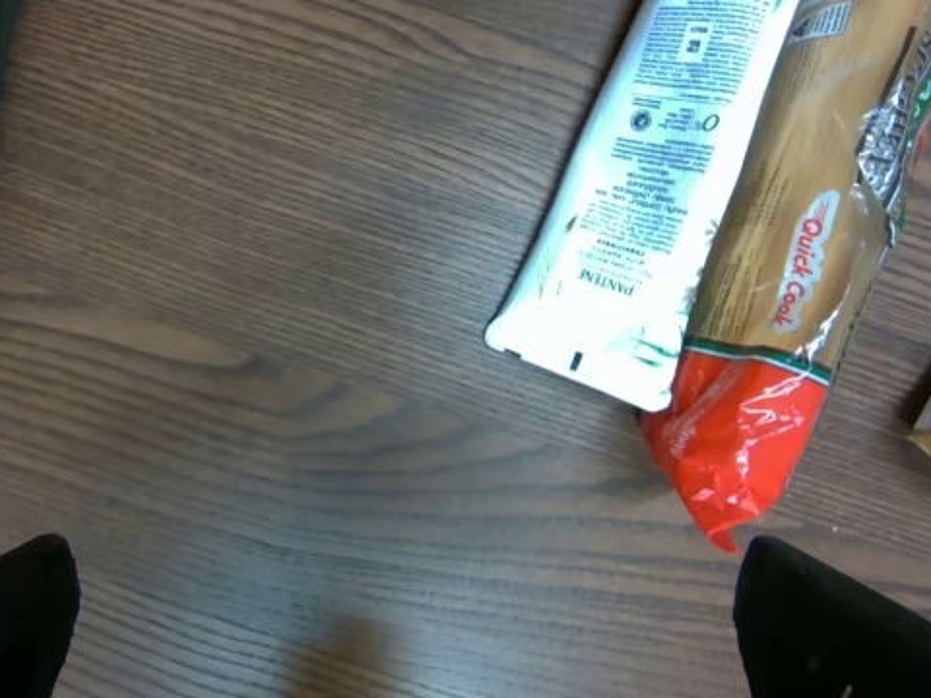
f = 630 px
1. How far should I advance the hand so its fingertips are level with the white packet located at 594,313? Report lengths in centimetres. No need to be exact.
~16 cm.
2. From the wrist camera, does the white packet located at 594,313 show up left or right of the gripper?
Right.
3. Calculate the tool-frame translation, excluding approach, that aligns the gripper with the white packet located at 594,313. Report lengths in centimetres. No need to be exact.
Right 8 cm / down 2 cm.
